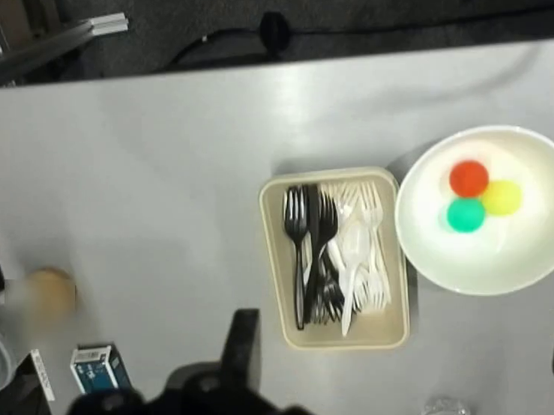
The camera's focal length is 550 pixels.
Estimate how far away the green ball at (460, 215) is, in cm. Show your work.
Real span ~ 3.8 cm
Edge pixels: (447, 215), (484, 215)
Span in the image = 484 - 447 = 37 px
Depth = focal length * real span / span in the image = 550 * 3.8 / 37 = 56.5 cm
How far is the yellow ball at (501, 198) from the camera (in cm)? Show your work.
Real span ~ 4.1 cm
Edge pixels: (480, 198), (521, 198)
Span in the image = 521 - 480 = 41 px
Depth = focal length * real span / span in the image = 550 * 4.1 / 41 = 55.0 cm
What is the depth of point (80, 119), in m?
0.647
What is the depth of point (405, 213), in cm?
57.2
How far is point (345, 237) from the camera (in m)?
0.640
